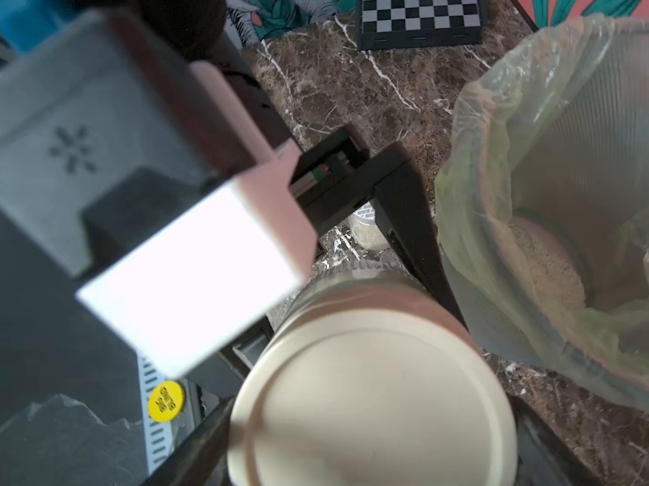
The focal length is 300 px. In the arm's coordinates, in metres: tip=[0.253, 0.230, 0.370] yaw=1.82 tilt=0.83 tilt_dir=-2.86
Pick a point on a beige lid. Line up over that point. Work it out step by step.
Beige lid: at (369, 410)
Spot straight below the gripper: (369, 410)
Gap right in the picture ≈ 0.000 m
Gap up in the picture ≈ 0.002 m
Picture right, in the arm's axes = (cos(yaw), sin(yaw)) = (cos(1.82), sin(1.82)) = (-0.247, 0.969)
Picture up, in the arm's axes = (-sin(yaw), cos(yaw)) = (-0.969, -0.247)
Move = gap right × picture right + gap up × picture up = 0.000 × (-0.247, 0.969) + 0.002 × (-0.969, -0.247) = (-0.002, 0.000) m
Goal = tip + move = (0.253, 0.230) + (-0.002, 0.000) = (0.251, 0.230) m
Distance to move = √((-0.002)² + 0.000²) = 0.002 m
Lined up to begin with (within 0.02 m)? 0.002 < 0.02, so yes
